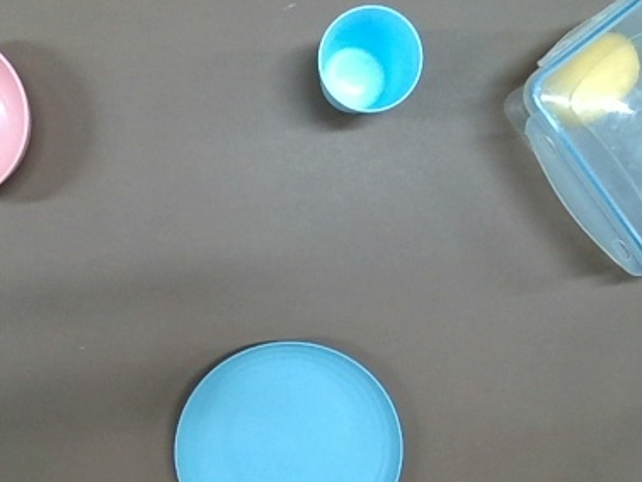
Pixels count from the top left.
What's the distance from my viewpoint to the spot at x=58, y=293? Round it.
Approx. 56 cm.
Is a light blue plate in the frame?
Yes.
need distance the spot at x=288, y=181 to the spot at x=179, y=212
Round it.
Approx. 10 cm.
